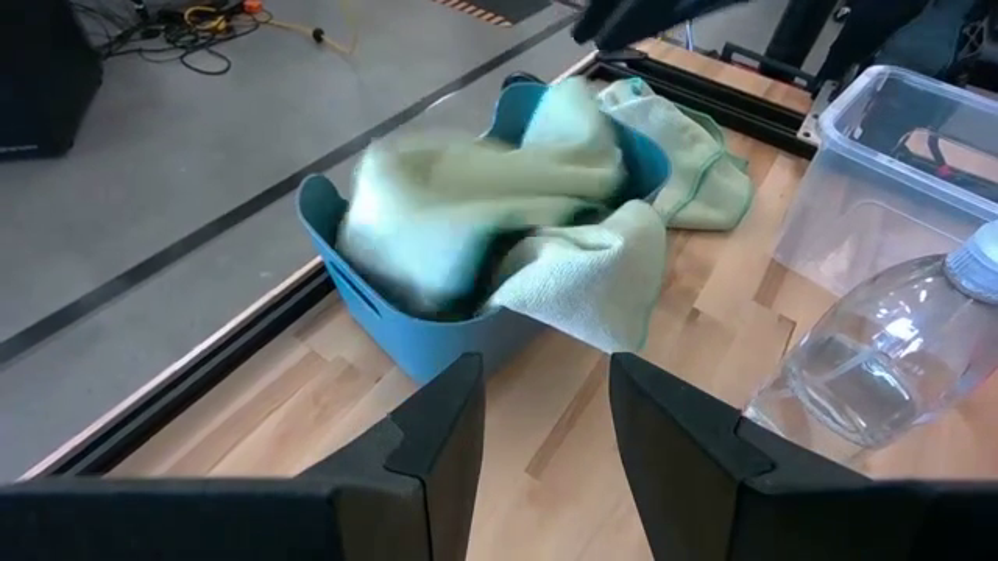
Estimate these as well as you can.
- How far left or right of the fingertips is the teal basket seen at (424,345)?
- 6.2 centimeters to the left
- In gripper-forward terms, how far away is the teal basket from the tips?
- approximately 19.9 centimeters
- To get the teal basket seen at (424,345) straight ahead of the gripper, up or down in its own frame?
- down
